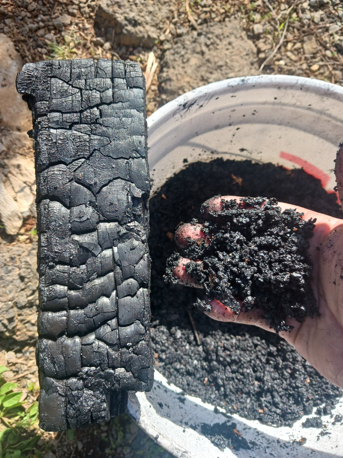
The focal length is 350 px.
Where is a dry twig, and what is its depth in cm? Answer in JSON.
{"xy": [276, 48], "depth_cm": 37.7}
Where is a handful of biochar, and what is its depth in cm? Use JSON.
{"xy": [253, 260], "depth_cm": 25.1}
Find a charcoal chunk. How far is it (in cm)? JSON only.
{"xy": [90, 237], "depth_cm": 22.1}
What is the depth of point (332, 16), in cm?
38.0
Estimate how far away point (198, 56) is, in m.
0.371
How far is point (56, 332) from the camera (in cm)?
21.8
